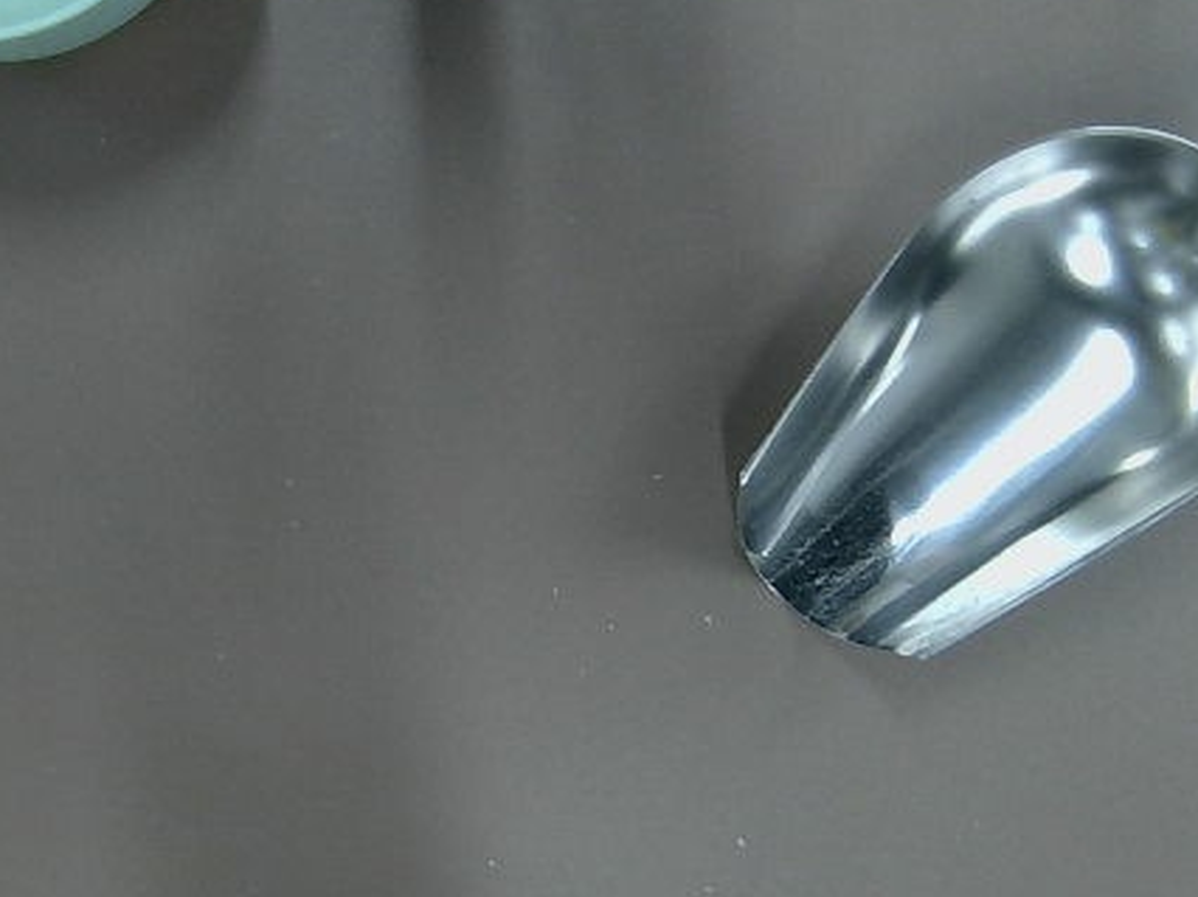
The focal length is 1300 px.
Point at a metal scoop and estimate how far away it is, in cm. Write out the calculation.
Pixel: (1075, 347)
Opposite edges: (958, 190), (1158, 515)
Apparent span = √((1158 − 958)² + (515 − 190)²) = 382 px
Actual span ≈ 10.0 cm
Depth = focal length × actual span / apparent span = 1300 × 10.0 / 382 = 34.0 cm
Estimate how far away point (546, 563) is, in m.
0.376
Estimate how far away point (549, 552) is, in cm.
37.6
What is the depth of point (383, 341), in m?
0.381
